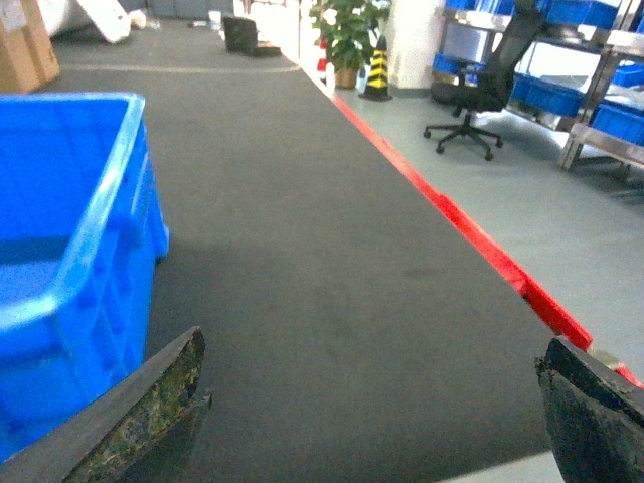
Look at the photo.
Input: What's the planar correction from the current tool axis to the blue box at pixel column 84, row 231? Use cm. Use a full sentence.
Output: The sideways and vertical offset from the gripper's axis to the blue box at pixel column 84, row 231 is 14.7 centimeters to the left and 3.4 centimeters down.
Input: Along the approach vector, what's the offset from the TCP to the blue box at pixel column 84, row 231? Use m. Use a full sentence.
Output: In the pointing direction, the distance still to close between the jaws and the blue box at pixel column 84, row 231 is 0.122 meters.
